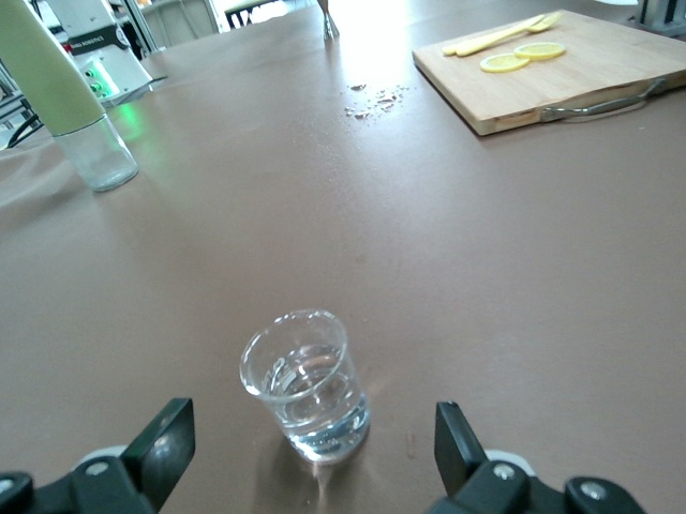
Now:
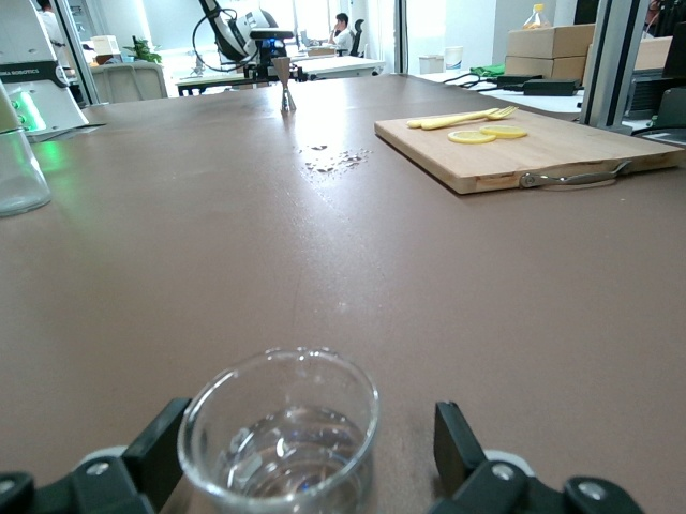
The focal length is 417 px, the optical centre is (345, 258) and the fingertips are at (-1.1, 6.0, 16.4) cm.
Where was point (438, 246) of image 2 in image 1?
[451, 196]
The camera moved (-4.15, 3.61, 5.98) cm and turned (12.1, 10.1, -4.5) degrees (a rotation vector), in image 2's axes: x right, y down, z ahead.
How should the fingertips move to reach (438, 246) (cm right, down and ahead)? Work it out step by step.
Same point in image 1: (451, 196)
Lens distortion: small
Without the rotation = (451, 196) rotated by (-12.1, -10.1, 4.5) degrees = (376, 291)
Shift in x = 376 - 438 = -62 px
Pixels from centre = 376 - 345 = 31 px
Depth = (focal length × move right - pixels from centre × move ahead) / shift = (417 × (-4.15) - 31 × 5.98) / (-62) = (-1730.55 - 185.38) / (-62) = -1915.93 / (-62) = 30.9 cm
Right of the camera = (x - centre x) × depth / focal length = (438 - 345) × 30.9 / 417 = 6.9 cm
Down from the camera = (y - centre y) × depth / focal length = (246 - 258) × 30.9 / 417 = -0.9 cm
Offset = (right, down, depth) - fingertips = (6.9, -0.9, 30.9) - (-1.1, 6.0, 16.4) = (8.0, -6.9, 14.5) cm
Would the fingertips close on that exact spot? no
